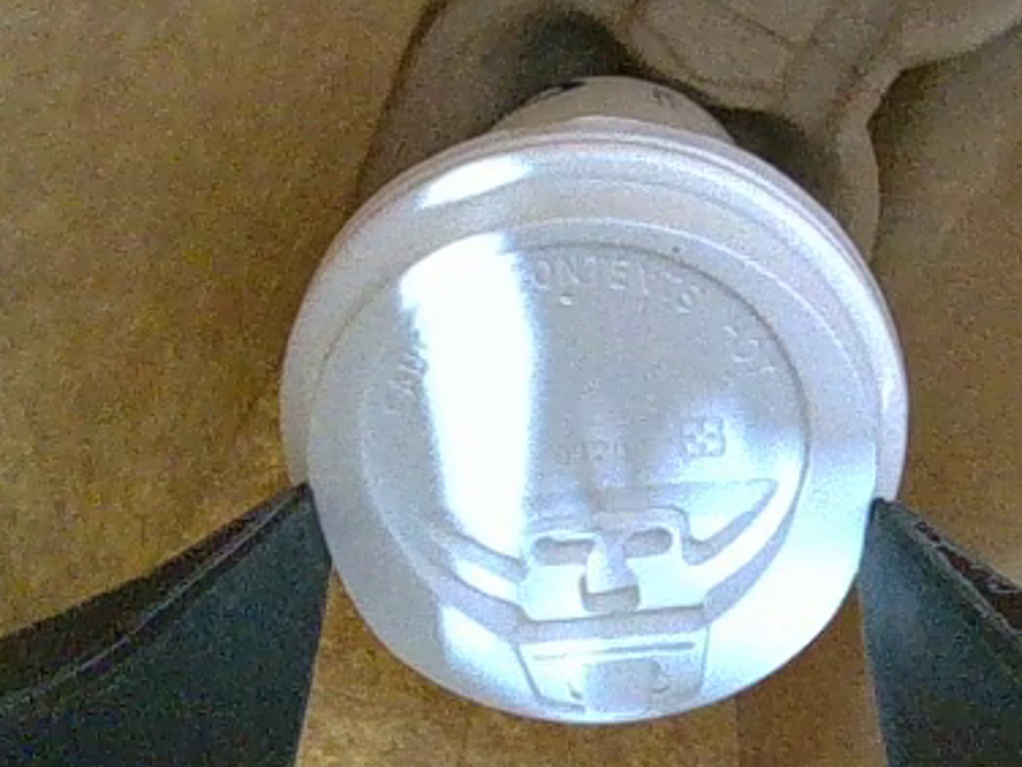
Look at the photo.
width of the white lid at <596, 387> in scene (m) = 0.08
